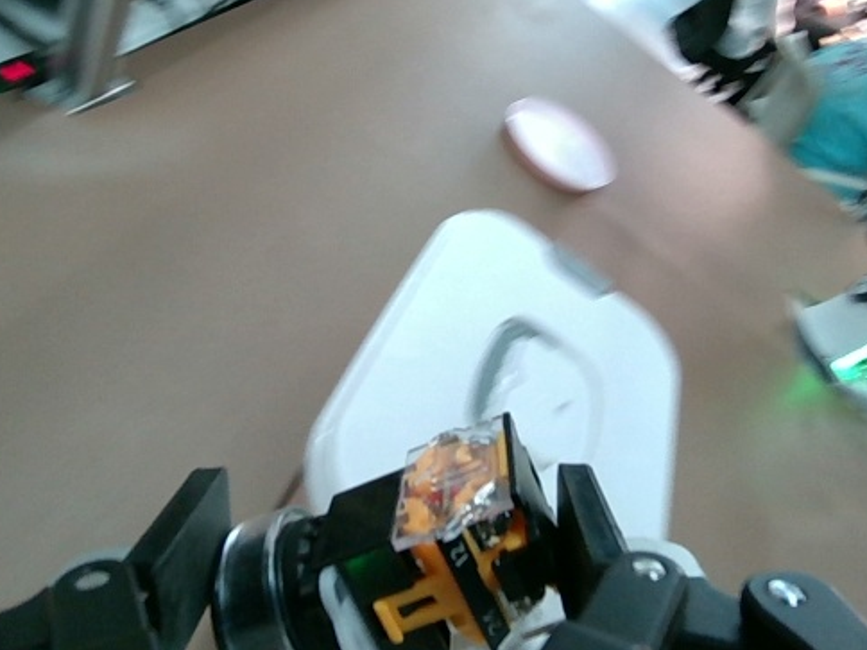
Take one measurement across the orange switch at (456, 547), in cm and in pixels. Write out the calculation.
Physical span ≈ 3.9 cm
Edge pixels: (360, 606), (542, 495)
Span in the image = √((542 − 360)² + (606 − 495)²) = 213 px
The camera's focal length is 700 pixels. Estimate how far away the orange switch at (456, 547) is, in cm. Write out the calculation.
Depth = focal length × physical span ÷ span in the image = 700 × 3.9 ÷ 213 = 12.8 cm
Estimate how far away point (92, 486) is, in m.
0.448
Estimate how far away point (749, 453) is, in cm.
82.0
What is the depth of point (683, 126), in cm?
143.1
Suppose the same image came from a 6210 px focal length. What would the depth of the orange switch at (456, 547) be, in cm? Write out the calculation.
Depth = focal length × physical span ÷ span in the image = 6210 × 3.9 ÷ 213 = 113.7 cm
